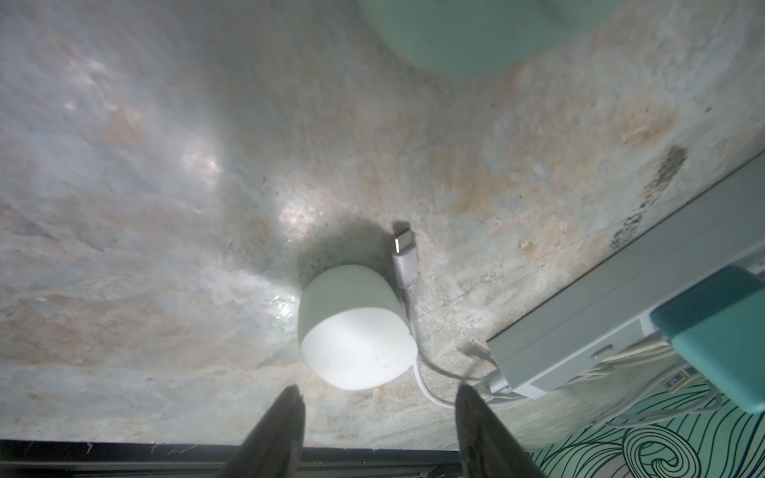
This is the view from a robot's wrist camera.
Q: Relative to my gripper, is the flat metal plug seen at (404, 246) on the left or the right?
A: right
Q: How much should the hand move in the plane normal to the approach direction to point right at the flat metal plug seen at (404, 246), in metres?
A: 0.011 m to the right, then 0.038 m up
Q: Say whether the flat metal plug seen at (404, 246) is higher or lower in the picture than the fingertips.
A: higher
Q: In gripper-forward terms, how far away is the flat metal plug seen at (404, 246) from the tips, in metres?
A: about 0.035 m
